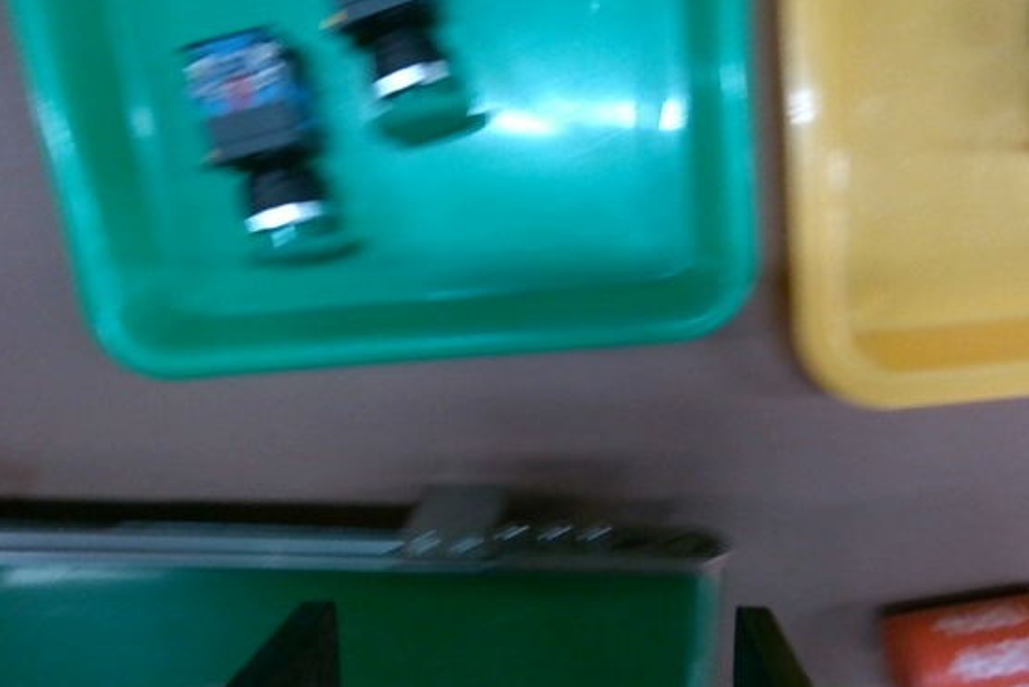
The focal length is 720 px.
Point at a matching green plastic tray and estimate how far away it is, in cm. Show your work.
Position in the image: (587, 221)
Edges: (47, 149), (752, 149)
Size in pixels = 752 - 47 = 705 px
True size: about 25.3 cm
Distance = focal length * true size / size in pixels = 720 * 25.3 / 705 = 25.8 cm
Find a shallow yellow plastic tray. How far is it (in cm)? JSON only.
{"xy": [974, 263], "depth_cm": 28.5}
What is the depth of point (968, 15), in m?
0.26
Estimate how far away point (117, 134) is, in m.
0.27
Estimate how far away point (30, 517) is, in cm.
31.4
